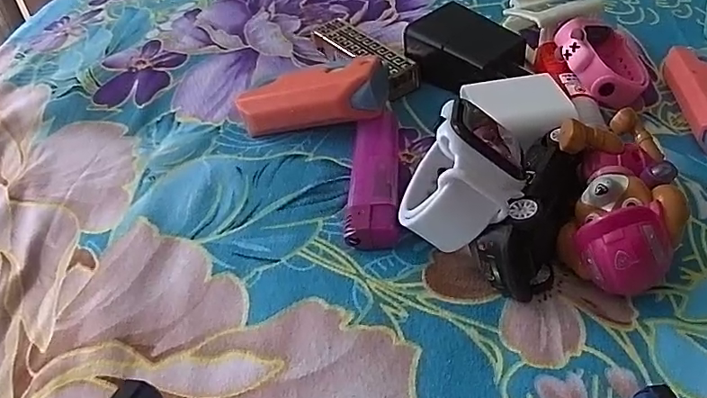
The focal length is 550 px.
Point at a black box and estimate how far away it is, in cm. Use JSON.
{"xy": [464, 47], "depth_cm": 26.0}
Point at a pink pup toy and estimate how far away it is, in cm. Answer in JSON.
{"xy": [621, 228], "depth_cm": 16.2}
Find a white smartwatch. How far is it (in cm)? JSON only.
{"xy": [460, 176], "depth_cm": 16.6}
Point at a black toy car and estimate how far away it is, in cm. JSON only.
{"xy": [520, 241], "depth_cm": 17.3}
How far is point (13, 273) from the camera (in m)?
0.222
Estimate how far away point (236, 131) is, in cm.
27.3
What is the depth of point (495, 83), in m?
0.239
